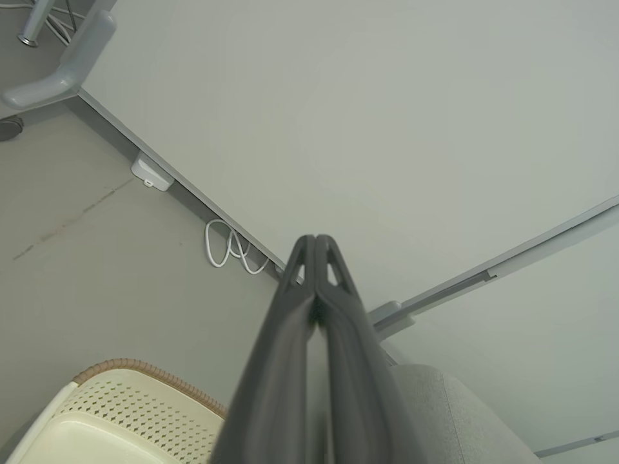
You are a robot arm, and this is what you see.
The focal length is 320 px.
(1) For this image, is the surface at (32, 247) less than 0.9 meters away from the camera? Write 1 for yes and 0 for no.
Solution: 1
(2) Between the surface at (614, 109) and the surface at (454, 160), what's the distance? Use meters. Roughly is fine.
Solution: 0.32 meters.
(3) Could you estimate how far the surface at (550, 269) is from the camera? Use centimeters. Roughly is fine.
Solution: 80 centimeters.
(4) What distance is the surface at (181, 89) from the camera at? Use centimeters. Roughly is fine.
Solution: 64 centimeters.
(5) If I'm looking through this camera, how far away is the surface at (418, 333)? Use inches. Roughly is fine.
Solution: 40 inches.
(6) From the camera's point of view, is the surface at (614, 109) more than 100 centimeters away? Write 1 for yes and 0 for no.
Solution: 0
